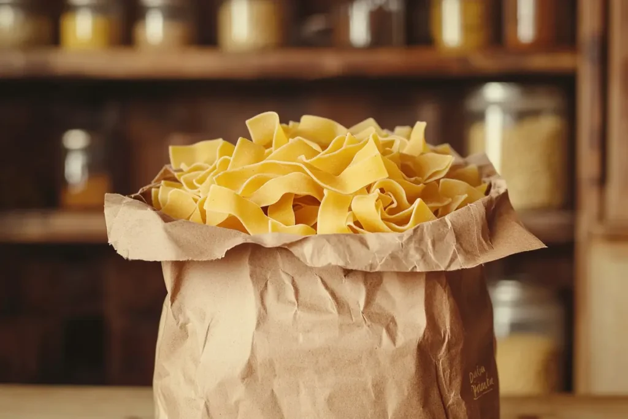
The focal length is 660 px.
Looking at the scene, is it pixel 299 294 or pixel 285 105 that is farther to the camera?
pixel 285 105

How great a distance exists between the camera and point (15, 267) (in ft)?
4.32

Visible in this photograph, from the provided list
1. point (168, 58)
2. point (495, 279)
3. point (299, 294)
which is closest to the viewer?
point (299, 294)

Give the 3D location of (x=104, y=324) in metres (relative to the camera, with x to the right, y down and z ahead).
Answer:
(-0.42, 0.23, 1.30)

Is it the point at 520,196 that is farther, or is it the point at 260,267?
the point at 520,196

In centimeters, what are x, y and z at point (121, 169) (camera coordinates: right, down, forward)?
(-37, -8, 124)

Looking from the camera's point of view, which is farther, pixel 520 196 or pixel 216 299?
pixel 520 196

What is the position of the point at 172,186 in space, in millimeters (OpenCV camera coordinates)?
(-96, -15, 443)

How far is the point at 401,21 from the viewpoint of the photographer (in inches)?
41.9

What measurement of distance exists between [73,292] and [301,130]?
99cm

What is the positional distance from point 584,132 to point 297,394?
0.83m

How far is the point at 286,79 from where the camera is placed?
1077mm

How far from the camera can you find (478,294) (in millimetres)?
409

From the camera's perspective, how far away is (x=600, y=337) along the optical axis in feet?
3.39

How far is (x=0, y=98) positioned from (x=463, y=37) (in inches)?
35.5

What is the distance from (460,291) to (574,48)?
79 centimetres

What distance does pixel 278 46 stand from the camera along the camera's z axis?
1.06 metres

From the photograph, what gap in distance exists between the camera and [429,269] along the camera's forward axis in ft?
1.13

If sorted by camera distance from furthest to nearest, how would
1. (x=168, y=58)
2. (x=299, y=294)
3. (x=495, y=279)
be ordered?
(x=495, y=279), (x=168, y=58), (x=299, y=294)

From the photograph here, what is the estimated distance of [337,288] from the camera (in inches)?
13.8

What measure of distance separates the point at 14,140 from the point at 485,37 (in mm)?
911

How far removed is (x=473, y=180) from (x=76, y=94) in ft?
3.40

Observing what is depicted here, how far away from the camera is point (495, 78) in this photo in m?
1.15
